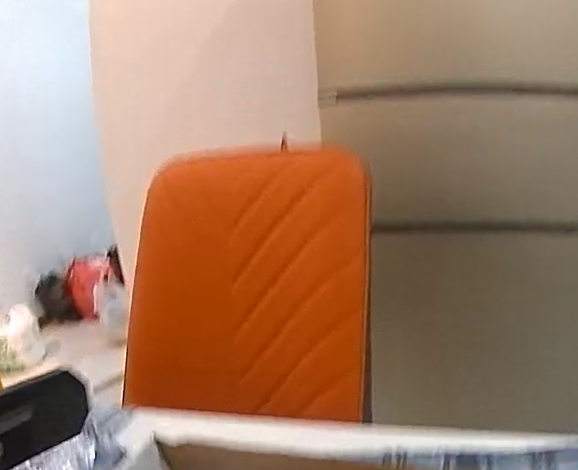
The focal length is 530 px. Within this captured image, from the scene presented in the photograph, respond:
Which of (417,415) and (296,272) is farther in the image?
(417,415)

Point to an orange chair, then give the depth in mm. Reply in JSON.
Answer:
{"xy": [252, 286], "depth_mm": 591}

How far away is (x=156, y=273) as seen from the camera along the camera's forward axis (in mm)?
682

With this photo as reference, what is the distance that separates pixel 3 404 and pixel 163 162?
63.46 inches

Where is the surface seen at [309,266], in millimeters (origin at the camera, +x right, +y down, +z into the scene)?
(21, 31, 534)

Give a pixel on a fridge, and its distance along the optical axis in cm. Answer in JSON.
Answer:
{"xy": [468, 61], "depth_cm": 82.7}

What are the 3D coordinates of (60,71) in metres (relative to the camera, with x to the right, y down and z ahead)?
(-1.452, -1.081, 3.002)

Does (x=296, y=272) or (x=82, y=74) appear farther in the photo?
(x=82, y=74)

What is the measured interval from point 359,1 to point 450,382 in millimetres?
748

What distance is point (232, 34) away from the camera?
148.1 cm

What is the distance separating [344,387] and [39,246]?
294.3cm

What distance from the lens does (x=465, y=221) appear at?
0.899m

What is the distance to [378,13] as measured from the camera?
2.810ft

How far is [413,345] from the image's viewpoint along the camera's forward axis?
99.6 cm

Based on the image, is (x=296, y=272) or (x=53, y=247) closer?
(x=296, y=272)

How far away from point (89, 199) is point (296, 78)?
2228mm

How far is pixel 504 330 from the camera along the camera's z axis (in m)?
0.923

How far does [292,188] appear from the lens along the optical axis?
55.5 centimetres

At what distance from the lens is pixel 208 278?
24.88 inches
